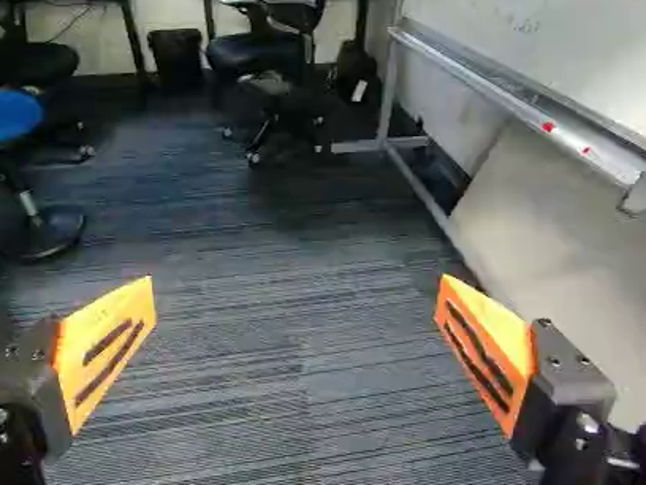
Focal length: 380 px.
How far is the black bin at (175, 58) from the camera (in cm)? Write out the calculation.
Actual size ≈ 42.6 cm
Edge pixels: (174, 31), (177, 92)
Size in pixels = √((177 − 174)² + (92 − 31)²) = 61 px
Depth = focal length × actual size ÷ size in pixels = 380 × 42.6 ÷ 61 = 265.4 cm
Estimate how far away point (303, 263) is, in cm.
142.6
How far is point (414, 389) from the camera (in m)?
1.06
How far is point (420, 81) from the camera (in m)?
2.10
